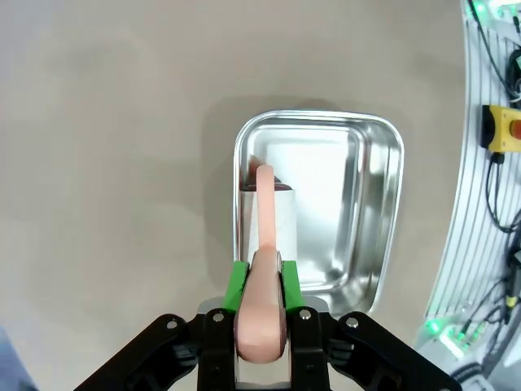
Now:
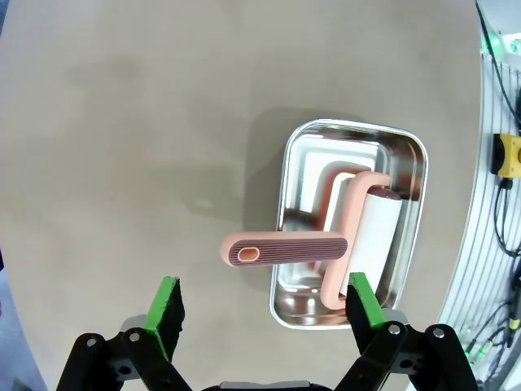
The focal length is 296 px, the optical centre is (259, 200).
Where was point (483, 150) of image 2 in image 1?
[471, 123]
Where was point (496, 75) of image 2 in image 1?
[483, 42]
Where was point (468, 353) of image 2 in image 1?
[463, 333]
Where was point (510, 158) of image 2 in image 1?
[501, 131]
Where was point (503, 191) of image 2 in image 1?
[495, 165]
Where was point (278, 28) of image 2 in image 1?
[226, 9]
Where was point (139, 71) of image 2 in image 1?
[83, 73]
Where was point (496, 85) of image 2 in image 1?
[483, 53]
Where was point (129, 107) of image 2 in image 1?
[77, 112]
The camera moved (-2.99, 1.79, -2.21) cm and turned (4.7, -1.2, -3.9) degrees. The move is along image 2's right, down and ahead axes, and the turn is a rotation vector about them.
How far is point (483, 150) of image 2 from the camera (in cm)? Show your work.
Match in image 1: (471, 123)
Lens distortion: too large to triangulate
Depth by eye ≈ 43.1 cm
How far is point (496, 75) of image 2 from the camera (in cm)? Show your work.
Match in image 1: (483, 42)
Lens distortion: too large to triangulate
Depth by eye ≈ 40.0 cm
